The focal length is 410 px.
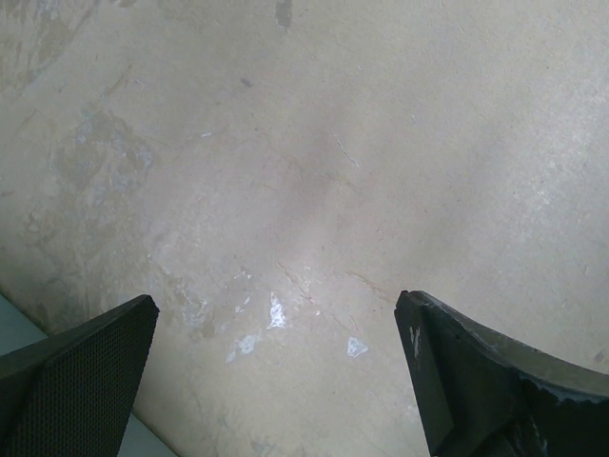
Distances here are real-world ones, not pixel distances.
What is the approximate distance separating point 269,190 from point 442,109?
0.490ft

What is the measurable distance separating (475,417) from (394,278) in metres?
0.243

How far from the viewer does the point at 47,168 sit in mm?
358

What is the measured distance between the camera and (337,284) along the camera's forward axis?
1.096 feet

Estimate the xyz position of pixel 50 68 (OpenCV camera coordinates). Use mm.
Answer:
(-220, -139, 353)

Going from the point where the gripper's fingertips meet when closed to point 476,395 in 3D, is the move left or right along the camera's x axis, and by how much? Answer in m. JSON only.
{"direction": "right", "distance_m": 0.045}

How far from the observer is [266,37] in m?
0.329

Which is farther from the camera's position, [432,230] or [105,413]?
[432,230]

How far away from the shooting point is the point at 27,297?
367mm

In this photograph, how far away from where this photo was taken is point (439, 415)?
11.0 centimetres

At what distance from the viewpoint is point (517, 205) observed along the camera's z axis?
314mm

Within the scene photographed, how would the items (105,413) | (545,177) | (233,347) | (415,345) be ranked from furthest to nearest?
(233,347) > (545,177) > (415,345) > (105,413)

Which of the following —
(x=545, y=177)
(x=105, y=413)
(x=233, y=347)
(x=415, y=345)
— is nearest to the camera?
(x=105, y=413)

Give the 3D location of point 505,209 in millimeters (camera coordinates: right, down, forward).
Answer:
(156, -14, 315)

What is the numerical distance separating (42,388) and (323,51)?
307 millimetres

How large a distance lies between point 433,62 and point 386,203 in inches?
4.49

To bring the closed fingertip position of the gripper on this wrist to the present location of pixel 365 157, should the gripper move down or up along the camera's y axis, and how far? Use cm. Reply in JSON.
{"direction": "up", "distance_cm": 8.2}

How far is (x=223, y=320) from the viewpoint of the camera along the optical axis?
0.347m

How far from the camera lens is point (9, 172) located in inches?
14.29

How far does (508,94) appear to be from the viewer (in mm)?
310

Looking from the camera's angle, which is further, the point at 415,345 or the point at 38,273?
the point at 38,273

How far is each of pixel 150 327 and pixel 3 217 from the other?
1.048ft

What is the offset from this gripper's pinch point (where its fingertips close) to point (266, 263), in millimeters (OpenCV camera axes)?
(-23, 3, 192)

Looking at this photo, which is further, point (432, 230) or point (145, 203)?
point (145, 203)

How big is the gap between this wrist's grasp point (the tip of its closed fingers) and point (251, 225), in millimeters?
197

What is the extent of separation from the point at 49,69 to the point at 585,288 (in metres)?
0.477

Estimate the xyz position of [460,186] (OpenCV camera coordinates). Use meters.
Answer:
(0.121, -0.033, 0.318)
